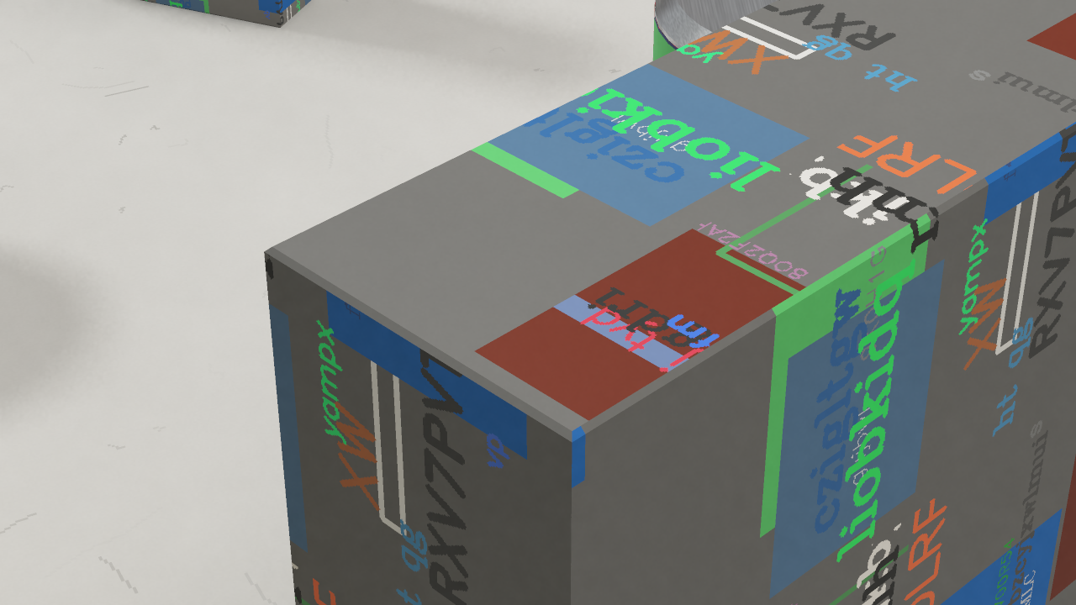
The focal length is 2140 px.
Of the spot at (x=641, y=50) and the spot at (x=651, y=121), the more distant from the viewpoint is the spot at (x=641, y=50).
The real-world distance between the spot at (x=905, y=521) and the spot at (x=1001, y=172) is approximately 0.057 m.
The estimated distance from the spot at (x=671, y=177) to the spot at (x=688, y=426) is 0.045 m.
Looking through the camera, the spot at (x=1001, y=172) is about 0.301 m away.
